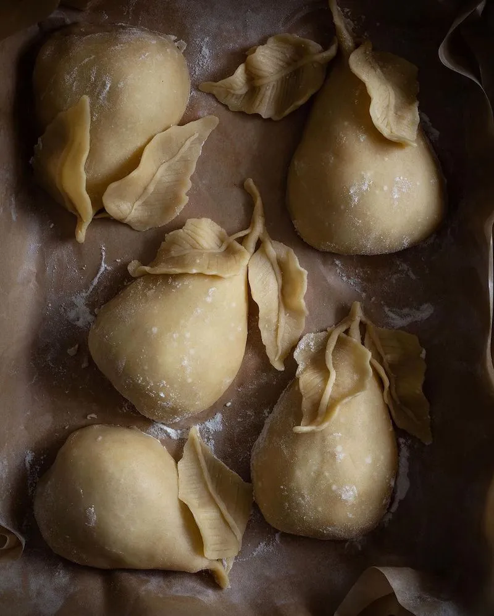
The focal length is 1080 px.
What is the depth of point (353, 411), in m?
0.539
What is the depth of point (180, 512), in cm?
55.0
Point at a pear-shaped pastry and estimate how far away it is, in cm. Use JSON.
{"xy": [198, 316], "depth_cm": 53.8}
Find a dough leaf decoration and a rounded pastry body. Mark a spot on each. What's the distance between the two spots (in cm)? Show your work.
Dough leaf decoration: at (276, 293), depth ~ 55.6 cm
Rounded pastry body: at (359, 178), depth ~ 53.4 cm
Difference in the image plane ~ 7.0 cm
Depth difference = 55.6 - 53.4 = 2.2 cm
Straight-line distance = sqrt(difference in the image plane**2 + depth difference**2) = sqrt(7.0**2 + 2.2**2) = 7.3 cm
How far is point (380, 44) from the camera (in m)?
0.555
